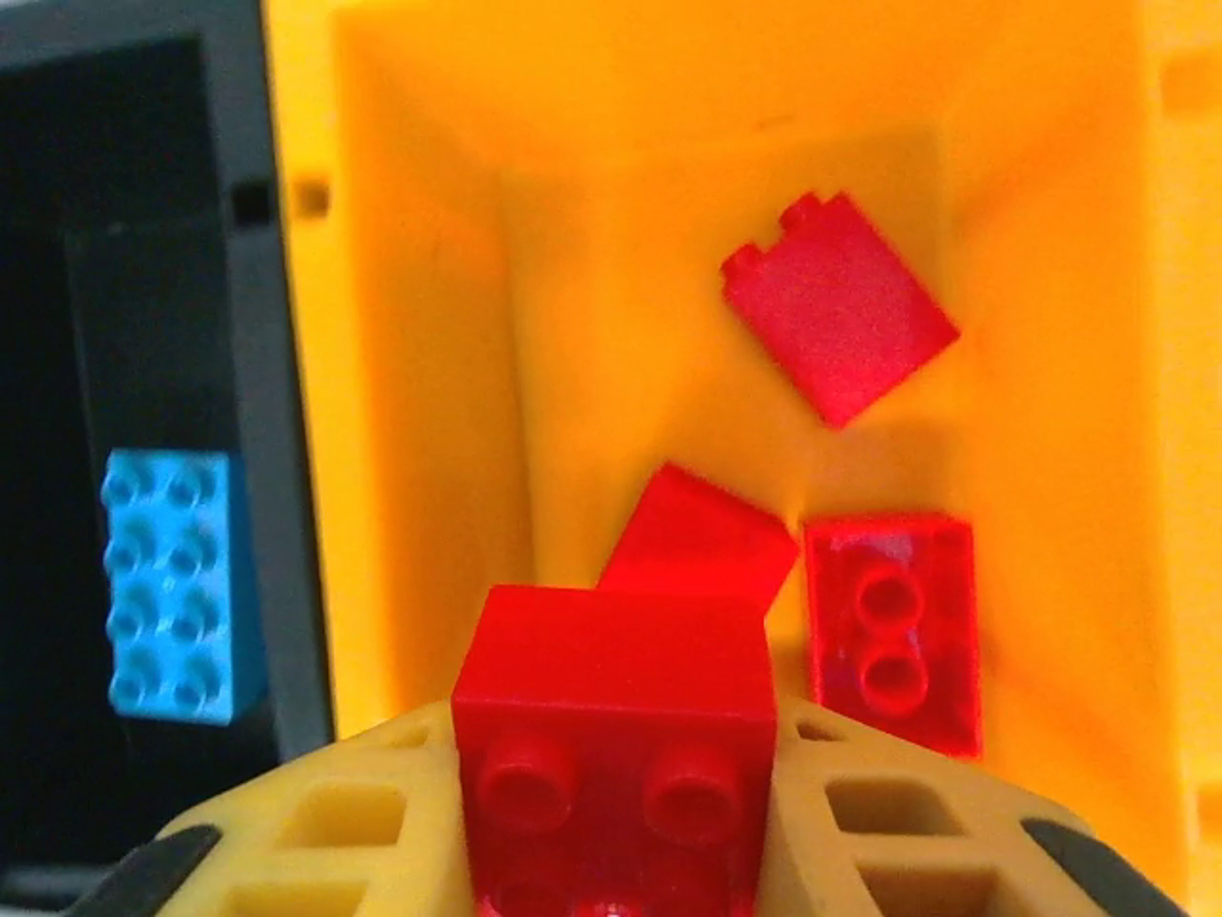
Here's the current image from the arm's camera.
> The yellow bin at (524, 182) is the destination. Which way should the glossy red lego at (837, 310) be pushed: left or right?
left
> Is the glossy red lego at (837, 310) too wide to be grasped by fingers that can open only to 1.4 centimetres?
yes
